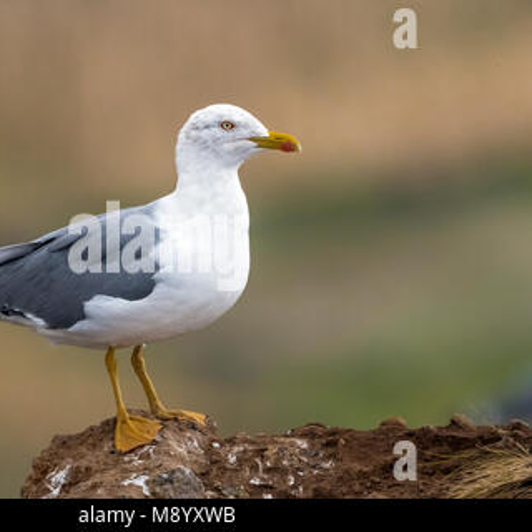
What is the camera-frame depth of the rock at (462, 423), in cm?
458.6
